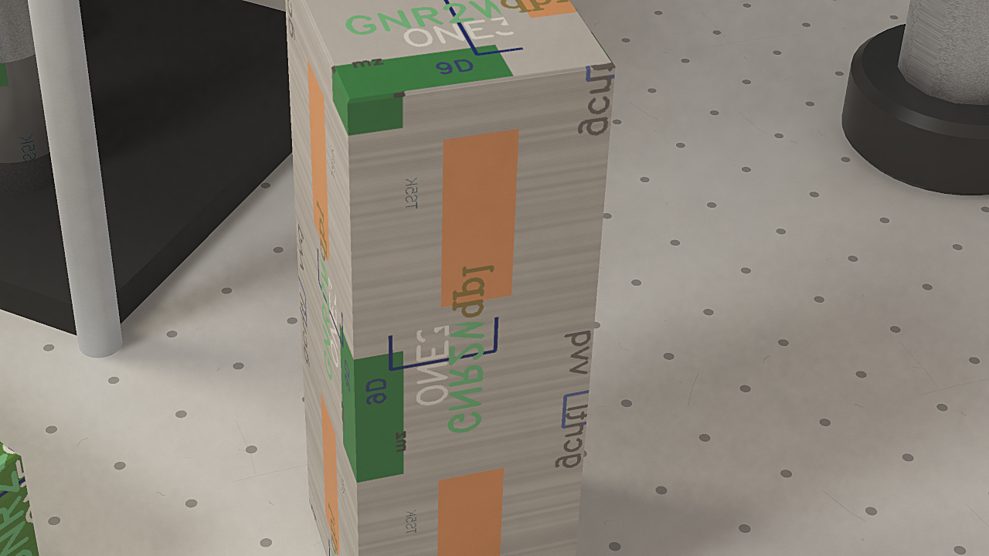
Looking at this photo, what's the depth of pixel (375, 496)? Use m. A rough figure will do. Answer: It's roughly 0.51 metres from the lens.
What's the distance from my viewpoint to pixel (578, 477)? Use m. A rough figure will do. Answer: Depth: 0.53 metres.
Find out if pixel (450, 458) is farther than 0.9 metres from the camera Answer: no
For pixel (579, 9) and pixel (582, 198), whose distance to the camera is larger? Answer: My answer is pixel (579, 9).
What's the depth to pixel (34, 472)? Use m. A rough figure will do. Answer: 0.61 metres, roughly.
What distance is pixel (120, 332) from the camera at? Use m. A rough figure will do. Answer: I'd say 0.66 metres.
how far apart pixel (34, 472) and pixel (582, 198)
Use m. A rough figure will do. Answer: Roughly 0.25 metres.
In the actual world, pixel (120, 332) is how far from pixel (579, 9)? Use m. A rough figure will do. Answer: Around 0.31 metres, point to point.
